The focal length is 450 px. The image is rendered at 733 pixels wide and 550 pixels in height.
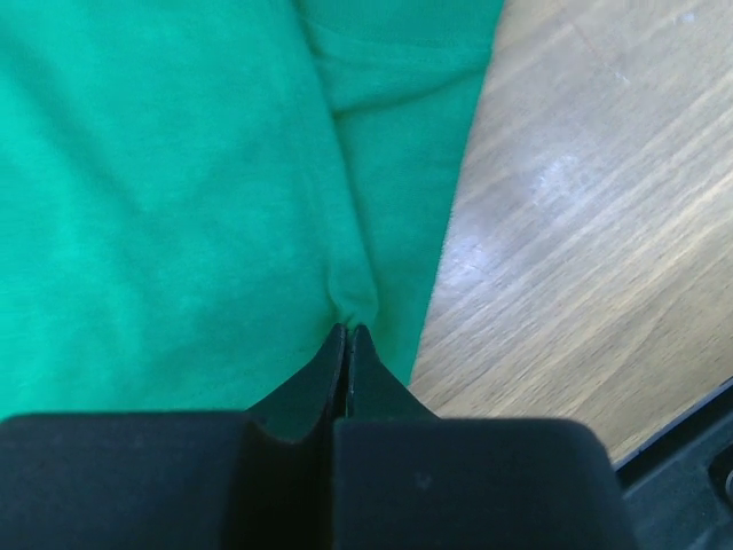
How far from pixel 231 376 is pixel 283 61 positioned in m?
0.10

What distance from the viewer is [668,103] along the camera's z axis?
0.15 m

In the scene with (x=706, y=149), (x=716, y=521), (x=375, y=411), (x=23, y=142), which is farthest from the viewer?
(x=716, y=521)

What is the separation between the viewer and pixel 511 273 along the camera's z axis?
16.0 cm

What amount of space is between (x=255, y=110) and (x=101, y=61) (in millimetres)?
48

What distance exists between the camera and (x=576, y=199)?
15.8 centimetres

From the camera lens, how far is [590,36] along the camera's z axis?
0.491 feet

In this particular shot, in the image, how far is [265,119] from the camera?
0.14 m

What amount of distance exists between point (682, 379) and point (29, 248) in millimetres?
237

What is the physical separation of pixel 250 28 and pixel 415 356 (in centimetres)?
11.9

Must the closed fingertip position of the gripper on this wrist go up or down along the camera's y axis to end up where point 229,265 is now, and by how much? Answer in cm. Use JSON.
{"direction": "up", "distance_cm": 2.4}

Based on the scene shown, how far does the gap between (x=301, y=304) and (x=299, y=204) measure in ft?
0.11

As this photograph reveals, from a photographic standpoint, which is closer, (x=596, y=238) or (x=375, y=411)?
(x=375, y=411)

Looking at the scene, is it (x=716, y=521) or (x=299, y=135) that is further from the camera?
(x=716, y=521)

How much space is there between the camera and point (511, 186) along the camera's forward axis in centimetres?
15.5

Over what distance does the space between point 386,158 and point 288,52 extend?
0.04m

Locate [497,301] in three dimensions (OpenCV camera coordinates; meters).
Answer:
(0.046, 0.008, 0.161)

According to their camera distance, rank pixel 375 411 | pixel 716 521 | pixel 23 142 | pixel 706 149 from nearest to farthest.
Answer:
pixel 375 411 < pixel 23 142 < pixel 706 149 < pixel 716 521

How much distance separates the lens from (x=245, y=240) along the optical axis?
0.15 meters

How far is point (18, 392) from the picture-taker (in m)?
0.15

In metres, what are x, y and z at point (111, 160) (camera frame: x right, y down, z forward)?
(-0.081, -0.037, 0.139)

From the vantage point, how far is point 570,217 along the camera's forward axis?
15.9 centimetres

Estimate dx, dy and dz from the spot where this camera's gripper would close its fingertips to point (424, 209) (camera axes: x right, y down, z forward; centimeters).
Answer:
(2.5, -4.3, 0.3)

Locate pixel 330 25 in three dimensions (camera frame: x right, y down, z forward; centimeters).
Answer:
(-1.2, -8.0, 13.9)

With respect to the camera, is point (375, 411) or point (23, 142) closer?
point (375, 411)

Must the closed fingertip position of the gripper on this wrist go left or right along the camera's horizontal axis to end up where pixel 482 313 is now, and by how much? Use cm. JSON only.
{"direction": "right", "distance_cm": 4.7}

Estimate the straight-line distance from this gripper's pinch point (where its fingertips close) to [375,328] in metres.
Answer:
0.01
